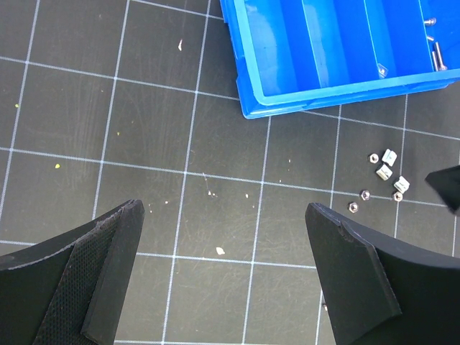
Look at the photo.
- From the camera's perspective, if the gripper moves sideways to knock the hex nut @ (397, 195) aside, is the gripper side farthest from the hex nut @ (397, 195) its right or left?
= left
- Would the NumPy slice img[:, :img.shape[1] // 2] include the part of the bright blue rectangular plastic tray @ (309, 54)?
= no
